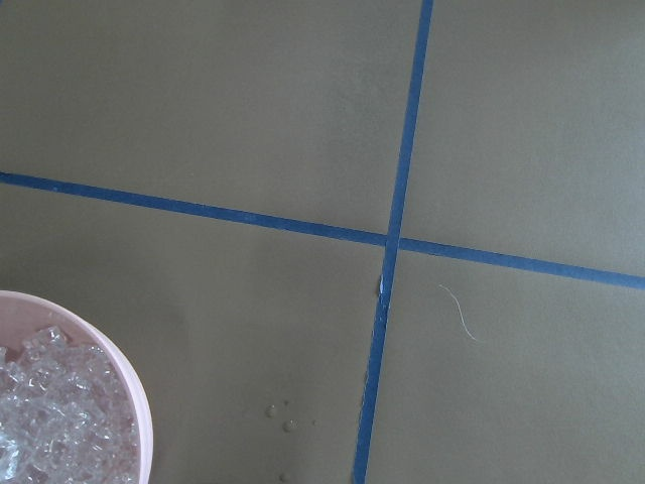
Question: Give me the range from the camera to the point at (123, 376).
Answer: 27.2cm

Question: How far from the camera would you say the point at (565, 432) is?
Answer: 35.4cm

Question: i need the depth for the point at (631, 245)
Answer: 38.6cm

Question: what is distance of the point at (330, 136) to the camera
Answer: 40.7cm

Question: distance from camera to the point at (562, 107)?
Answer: 41.3cm

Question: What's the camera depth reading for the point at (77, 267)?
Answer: 38.1cm

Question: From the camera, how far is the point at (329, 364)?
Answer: 36.5cm

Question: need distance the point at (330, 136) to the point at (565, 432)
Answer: 30.1cm

